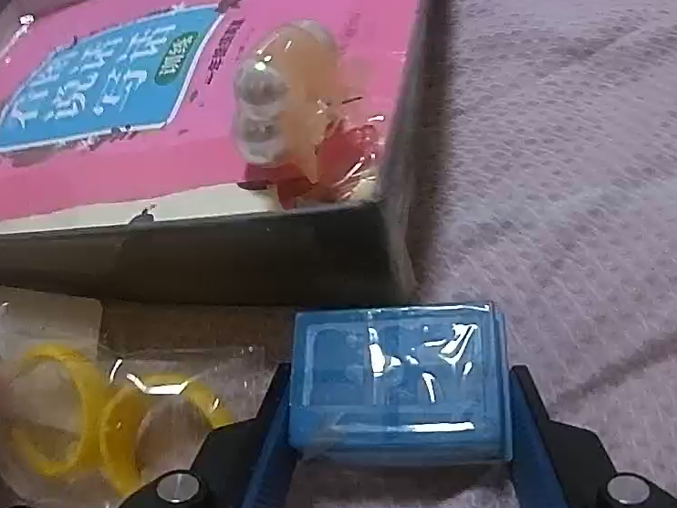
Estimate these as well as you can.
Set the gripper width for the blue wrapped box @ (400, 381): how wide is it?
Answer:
Best guess: 4.2 cm.
